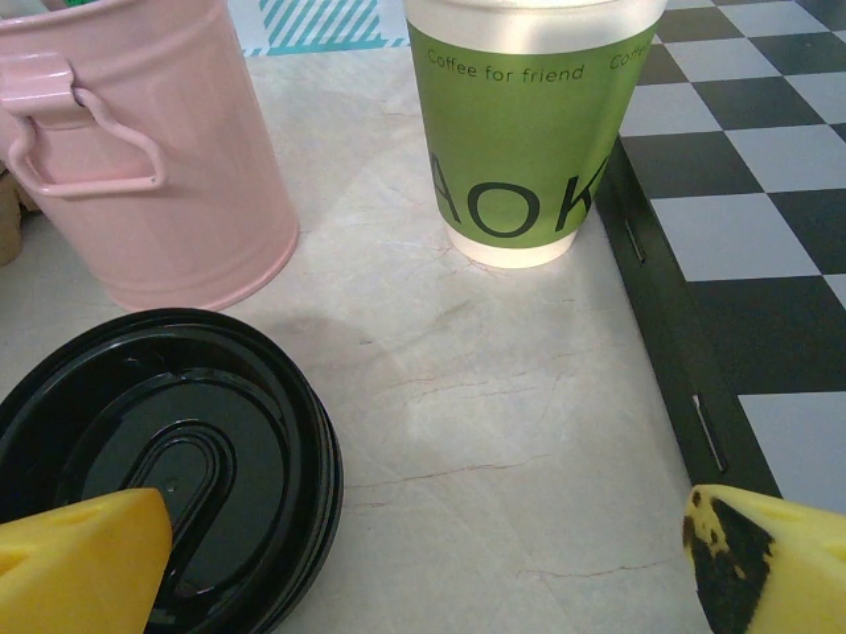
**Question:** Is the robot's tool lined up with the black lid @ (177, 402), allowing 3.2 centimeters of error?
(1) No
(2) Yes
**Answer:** (1)

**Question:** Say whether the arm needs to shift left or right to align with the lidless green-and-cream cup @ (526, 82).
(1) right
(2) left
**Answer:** (1)

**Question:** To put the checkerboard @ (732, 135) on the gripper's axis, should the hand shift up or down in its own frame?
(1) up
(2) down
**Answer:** (1)

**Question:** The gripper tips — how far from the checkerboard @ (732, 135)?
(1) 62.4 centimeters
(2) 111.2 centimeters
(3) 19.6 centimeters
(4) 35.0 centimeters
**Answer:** (3)

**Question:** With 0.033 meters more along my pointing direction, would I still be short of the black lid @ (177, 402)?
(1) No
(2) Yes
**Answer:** (2)

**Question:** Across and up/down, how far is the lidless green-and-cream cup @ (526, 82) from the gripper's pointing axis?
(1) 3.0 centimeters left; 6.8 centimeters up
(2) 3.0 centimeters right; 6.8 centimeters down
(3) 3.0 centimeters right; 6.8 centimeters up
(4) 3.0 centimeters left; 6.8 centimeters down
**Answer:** (3)

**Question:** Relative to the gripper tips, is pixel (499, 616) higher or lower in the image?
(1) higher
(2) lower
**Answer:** (2)

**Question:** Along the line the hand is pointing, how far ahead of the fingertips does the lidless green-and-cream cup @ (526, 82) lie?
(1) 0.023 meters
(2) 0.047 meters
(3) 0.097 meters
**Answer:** (3)

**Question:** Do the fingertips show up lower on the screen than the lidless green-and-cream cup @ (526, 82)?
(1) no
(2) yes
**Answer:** (2)

